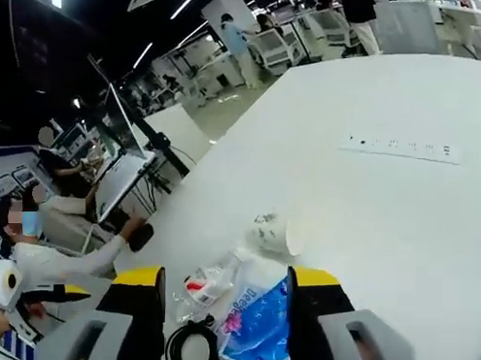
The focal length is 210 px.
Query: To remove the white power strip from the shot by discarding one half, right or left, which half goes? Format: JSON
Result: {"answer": "right"}
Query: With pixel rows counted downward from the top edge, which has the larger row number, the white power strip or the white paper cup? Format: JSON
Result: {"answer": "the white paper cup"}
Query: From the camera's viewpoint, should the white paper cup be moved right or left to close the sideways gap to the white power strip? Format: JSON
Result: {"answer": "right"}
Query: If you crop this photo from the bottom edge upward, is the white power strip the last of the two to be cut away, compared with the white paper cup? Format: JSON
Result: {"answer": "yes"}
